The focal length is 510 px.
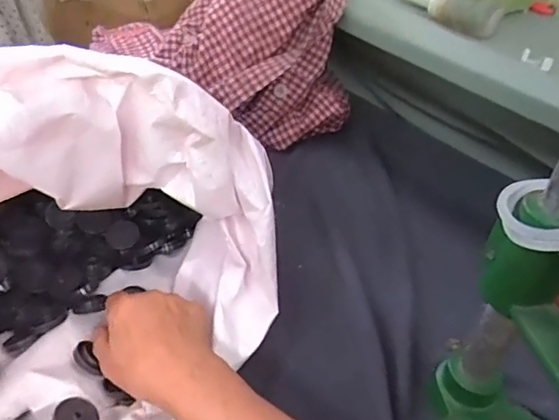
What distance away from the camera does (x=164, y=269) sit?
51.1cm

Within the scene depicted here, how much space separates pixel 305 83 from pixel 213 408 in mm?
468

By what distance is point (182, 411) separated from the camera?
35.6 cm

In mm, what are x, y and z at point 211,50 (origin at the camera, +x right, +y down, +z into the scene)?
(-89, -208, 650)

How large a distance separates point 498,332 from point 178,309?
24.3 centimetres

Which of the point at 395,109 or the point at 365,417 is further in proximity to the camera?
the point at 395,109

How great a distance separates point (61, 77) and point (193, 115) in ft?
0.33

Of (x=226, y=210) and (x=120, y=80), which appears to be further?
(x=226, y=210)

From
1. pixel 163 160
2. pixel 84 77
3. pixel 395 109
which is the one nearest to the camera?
pixel 84 77

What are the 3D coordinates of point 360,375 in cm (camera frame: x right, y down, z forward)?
(6.9, 14.2, 45.3)

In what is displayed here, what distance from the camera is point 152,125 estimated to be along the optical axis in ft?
1.29

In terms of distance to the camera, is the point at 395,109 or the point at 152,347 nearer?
the point at 152,347

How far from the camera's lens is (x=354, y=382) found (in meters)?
0.45

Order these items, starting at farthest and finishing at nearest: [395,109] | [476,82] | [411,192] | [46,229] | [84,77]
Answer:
[395,109] → [411,192] → [476,82] → [46,229] → [84,77]

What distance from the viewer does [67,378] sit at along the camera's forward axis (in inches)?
16.34

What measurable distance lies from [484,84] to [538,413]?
347 mm

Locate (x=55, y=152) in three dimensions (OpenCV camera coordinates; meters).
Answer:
(-0.158, -0.041, 0.355)

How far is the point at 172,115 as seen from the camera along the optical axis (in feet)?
1.24

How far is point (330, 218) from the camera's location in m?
0.62

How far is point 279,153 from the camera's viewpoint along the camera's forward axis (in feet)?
2.34

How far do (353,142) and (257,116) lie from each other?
165mm

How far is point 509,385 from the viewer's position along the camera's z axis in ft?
1.47

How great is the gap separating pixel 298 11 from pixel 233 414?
0.49 m
